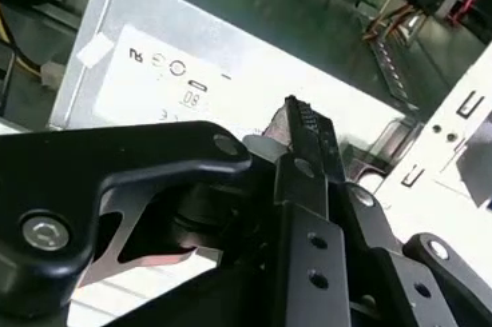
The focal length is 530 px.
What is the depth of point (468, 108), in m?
0.203
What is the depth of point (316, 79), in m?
0.213
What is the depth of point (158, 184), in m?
0.098
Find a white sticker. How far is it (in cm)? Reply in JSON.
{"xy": [154, 83], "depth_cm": 21.7}
